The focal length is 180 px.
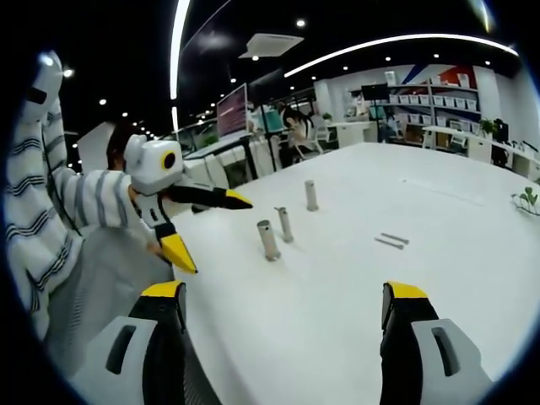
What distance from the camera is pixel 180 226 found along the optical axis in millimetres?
459

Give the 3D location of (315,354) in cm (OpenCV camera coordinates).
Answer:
(3.6, 14.6, 12.9)

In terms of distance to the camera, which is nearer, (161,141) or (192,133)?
(161,141)

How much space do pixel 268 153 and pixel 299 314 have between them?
2.154 meters

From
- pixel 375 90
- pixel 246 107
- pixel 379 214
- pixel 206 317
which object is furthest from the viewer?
pixel 375 90

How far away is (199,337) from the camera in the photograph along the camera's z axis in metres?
0.161

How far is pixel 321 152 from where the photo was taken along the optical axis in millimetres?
2333

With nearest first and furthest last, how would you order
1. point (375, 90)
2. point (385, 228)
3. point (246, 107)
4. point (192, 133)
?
point (385, 228) → point (246, 107) → point (375, 90) → point (192, 133)

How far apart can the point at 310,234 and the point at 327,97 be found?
620.1 cm

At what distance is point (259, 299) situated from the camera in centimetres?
21.0

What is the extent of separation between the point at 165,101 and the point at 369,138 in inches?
197.47

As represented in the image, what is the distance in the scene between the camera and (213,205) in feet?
0.873

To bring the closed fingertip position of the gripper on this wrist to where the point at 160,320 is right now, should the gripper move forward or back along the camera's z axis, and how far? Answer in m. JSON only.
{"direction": "back", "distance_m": 0.066}

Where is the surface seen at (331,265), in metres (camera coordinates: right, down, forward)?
(0.075, 0.084, 0.238)

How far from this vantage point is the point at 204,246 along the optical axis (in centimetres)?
34.5

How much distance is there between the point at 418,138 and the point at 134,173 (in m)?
5.383

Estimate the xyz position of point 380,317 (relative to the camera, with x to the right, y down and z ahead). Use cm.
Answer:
(11.0, 12.1, 14.4)

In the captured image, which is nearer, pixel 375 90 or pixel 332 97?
pixel 375 90

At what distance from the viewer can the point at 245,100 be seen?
0.669m

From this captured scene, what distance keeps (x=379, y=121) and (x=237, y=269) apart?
4112mm

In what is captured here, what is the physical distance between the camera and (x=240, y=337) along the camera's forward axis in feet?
0.524

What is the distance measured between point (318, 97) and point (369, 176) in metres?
6.090

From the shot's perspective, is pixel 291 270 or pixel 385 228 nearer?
pixel 291 270

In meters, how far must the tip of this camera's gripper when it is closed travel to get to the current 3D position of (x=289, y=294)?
0.097

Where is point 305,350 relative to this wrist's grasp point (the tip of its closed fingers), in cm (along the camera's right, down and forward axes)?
(2.2, 8.3, 1.0)

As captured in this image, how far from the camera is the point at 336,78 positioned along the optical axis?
4.612 meters

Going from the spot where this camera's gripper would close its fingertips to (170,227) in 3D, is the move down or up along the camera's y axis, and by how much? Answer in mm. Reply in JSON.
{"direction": "up", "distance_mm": 38}
